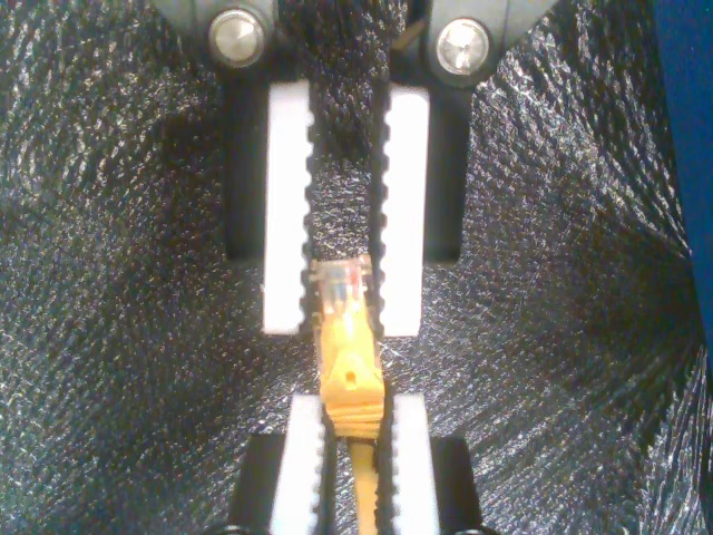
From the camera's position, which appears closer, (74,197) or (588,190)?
(74,197)

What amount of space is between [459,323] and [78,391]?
241 millimetres

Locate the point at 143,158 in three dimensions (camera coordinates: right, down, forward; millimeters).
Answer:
(-138, -66, 424)

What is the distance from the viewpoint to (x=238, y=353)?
42.8cm

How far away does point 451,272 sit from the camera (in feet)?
1.457

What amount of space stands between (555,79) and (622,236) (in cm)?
11.4

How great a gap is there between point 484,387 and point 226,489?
0.574ft

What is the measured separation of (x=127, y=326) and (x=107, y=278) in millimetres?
32

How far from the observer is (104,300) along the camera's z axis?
0.420 meters

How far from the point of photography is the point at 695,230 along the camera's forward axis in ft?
1.508

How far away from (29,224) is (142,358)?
106mm

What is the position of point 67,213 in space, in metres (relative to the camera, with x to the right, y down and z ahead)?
(-0.182, -0.031, 0.419)

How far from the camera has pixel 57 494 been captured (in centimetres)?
41.3

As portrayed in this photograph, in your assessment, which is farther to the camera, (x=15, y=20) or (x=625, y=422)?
(x=625, y=422)

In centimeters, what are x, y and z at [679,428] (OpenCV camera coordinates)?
(20.8, 10.8, 45.2)

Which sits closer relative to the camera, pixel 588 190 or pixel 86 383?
pixel 86 383

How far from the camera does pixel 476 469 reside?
1.439ft

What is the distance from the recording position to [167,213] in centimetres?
42.5

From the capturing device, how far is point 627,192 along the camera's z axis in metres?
0.460

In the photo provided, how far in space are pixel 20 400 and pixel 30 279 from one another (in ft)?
0.241

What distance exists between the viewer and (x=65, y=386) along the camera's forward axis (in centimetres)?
41.6
